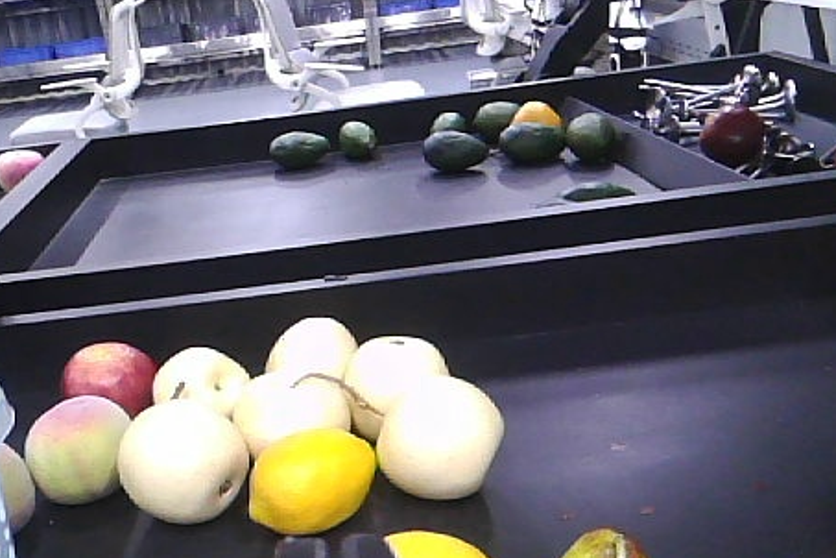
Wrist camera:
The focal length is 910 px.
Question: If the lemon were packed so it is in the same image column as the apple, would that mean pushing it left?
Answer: yes

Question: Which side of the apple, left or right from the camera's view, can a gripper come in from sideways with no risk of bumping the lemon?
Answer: left

